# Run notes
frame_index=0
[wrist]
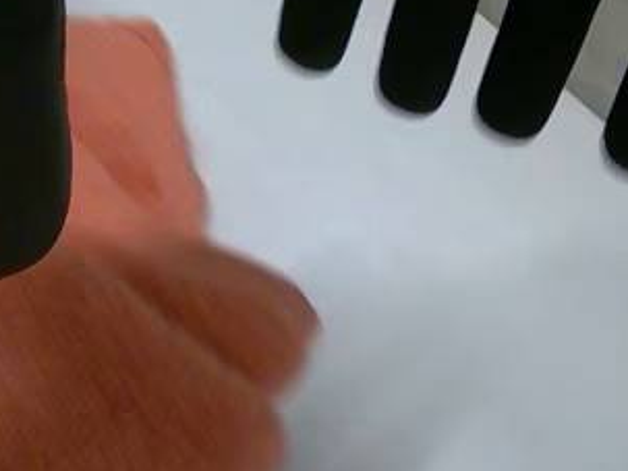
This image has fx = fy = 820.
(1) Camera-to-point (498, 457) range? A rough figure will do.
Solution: Looks like 32 cm.
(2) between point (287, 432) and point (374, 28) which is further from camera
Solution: Point (374, 28) is more distant.
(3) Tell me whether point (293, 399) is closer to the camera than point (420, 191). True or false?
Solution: True
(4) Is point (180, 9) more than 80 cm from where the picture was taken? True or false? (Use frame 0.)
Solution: False
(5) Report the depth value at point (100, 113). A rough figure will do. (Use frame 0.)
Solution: 30 cm from the camera.
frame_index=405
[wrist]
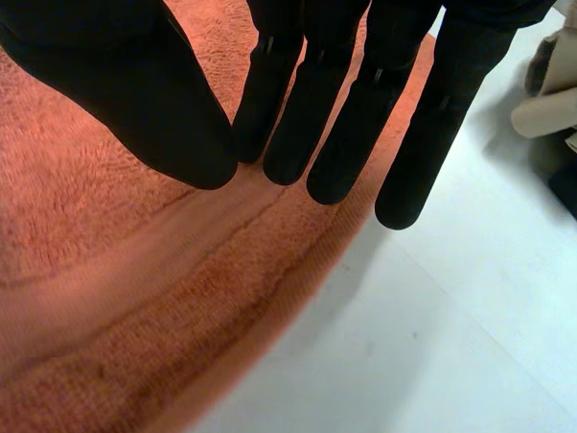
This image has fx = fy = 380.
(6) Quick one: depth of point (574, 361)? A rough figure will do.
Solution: I'd say 19 cm.
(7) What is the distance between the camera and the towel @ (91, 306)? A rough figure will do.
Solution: Roughly 13 cm from the viewpoint.
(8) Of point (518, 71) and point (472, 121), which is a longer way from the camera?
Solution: Point (518, 71) is the farther one.
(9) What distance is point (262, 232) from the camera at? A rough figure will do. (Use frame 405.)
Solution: Around 16 cm.
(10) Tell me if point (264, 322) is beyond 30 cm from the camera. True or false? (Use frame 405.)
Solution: False
